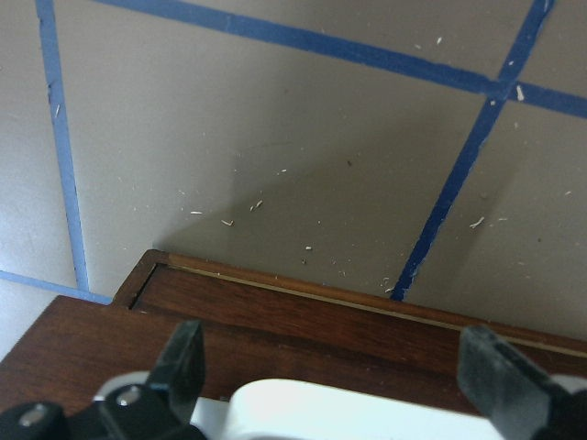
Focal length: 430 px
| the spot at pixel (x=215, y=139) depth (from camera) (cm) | 25.6 |
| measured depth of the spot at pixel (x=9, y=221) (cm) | 32.0 |
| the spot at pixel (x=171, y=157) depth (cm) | 26.7 |
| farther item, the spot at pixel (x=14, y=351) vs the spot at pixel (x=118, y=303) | spot at pixel (x=118, y=303) |
